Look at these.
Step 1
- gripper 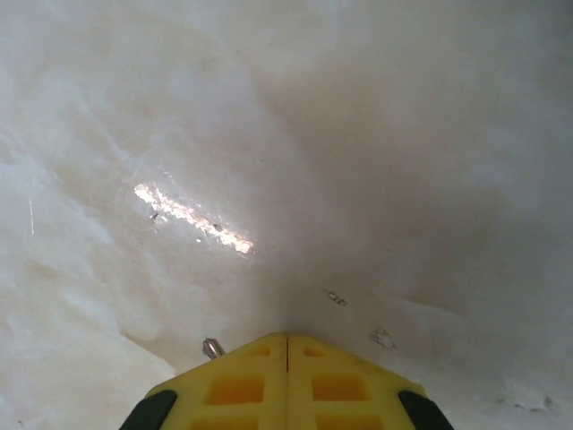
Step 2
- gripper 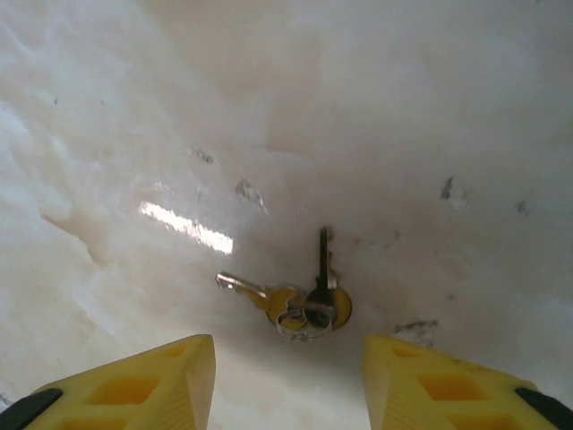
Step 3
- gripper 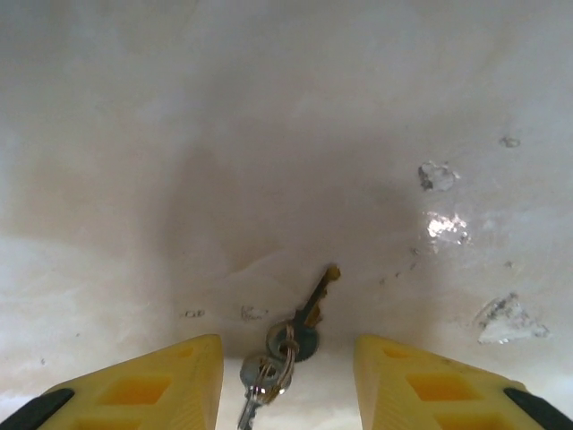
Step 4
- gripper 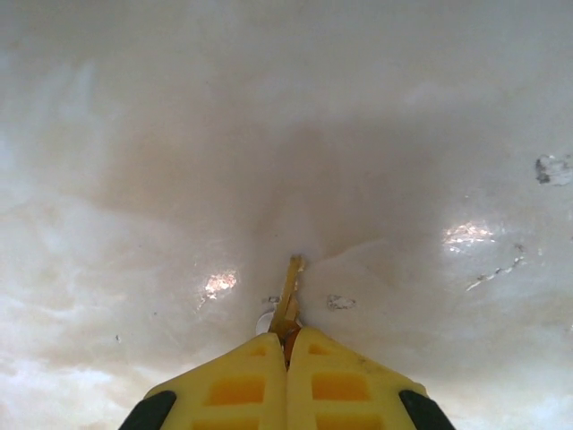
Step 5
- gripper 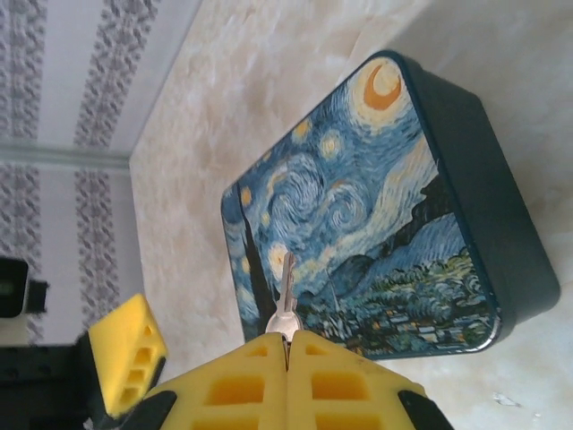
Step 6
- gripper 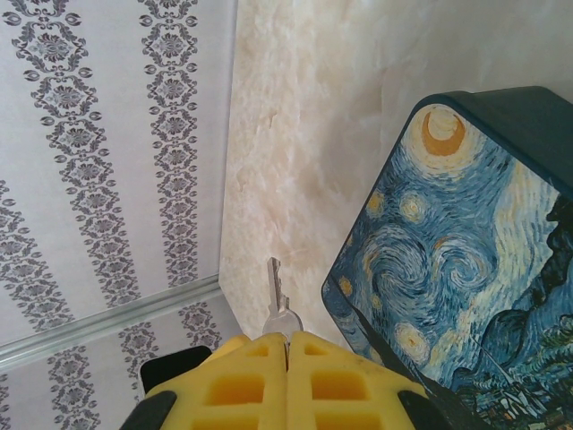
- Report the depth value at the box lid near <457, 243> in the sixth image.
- approx. 15cm
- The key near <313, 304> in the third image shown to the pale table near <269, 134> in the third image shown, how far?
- approx. 4cm
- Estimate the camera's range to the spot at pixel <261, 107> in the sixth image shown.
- approx. 43cm
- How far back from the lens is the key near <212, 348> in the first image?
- approx. 10cm
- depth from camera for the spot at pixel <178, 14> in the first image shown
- approx. 8cm
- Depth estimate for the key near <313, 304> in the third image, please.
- approx. 9cm
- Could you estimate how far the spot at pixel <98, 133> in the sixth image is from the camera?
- approx. 49cm
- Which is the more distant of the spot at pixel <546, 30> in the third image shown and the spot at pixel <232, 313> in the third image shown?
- the spot at pixel <232, 313> in the third image shown
